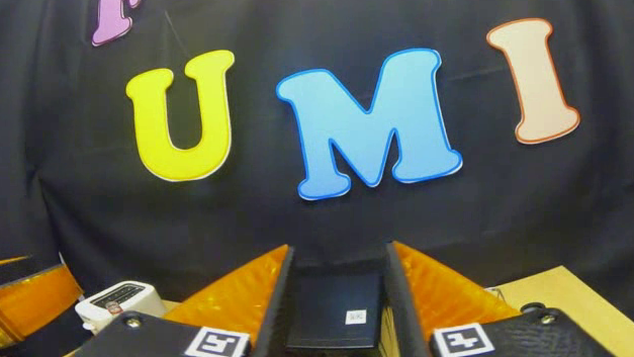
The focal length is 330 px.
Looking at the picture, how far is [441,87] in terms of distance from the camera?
60.4cm

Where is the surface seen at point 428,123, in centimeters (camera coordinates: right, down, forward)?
(22.6, -12.0, 62.1)

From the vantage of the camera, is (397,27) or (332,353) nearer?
(332,353)

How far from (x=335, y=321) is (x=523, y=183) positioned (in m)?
0.496

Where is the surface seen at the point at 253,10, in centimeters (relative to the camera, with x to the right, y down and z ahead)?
(-15.4, -42.6, 63.8)

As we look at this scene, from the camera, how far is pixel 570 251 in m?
0.607

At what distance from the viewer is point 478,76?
0.585 meters

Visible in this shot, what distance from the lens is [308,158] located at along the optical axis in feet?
2.223

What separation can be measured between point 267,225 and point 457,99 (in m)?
0.512

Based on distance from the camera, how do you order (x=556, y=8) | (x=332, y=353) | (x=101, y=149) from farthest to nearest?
(x=101, y=149)
(x=556, y=8)
(x=332, y=353)

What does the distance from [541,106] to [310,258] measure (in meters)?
0.636

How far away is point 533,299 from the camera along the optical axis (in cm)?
55.0

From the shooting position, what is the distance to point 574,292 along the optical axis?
0.500 metres

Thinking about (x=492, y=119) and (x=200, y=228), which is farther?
(x=200, y=228)

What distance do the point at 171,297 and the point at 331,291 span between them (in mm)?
502

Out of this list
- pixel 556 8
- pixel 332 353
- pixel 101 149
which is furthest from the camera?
pixel 101 149

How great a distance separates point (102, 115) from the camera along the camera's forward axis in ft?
2.408

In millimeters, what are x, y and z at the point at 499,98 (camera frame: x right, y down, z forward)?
(383, -175, 585)

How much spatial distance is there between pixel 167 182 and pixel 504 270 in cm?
82.6

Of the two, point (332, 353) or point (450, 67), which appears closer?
point (332, 353)

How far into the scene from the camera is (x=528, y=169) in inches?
23.51

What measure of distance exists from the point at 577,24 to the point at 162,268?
1.257 meters

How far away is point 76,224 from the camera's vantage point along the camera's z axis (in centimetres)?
77.0
